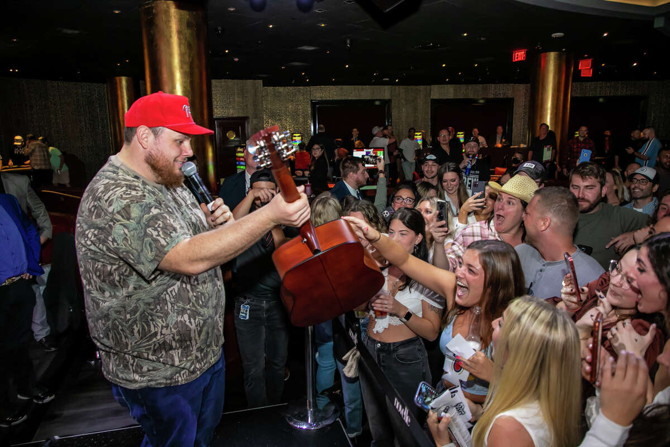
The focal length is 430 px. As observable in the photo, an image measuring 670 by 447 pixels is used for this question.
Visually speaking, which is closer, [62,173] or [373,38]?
[373,38]

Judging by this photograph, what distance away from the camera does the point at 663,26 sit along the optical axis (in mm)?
8023

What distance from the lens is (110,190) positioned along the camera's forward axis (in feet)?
5.19

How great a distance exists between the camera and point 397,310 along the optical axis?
2.26m

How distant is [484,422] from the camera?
1.42 metres

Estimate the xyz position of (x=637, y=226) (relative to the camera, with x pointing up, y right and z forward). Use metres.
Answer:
(-0.02, 2.42, 3.43)

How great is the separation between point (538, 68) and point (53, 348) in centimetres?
1154

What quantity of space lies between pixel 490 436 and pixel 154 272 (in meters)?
1.29

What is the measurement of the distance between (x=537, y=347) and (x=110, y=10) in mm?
7485

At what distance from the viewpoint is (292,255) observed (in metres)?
1.68

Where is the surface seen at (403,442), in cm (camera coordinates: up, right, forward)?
(-95, 30, 187)

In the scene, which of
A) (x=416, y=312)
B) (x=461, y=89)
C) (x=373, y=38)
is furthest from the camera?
(x=461, y=89)

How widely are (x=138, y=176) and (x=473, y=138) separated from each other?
719 cm

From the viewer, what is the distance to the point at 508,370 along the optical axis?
1412 mm

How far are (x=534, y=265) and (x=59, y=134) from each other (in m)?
15.0

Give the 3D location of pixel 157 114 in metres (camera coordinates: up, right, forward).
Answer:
(0.43, -0.70, 1.70)

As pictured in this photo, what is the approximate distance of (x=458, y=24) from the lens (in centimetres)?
806

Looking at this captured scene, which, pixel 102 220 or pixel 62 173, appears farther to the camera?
pixel 62 173

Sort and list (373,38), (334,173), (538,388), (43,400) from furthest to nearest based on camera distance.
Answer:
(334,173)
(373,38)
(43,400)
(538,388)

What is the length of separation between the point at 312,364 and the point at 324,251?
55.3 inches

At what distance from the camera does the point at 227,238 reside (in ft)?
4.88

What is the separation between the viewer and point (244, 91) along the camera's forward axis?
1448cm

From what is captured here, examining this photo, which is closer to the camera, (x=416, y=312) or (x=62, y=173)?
(x=416, y=312)
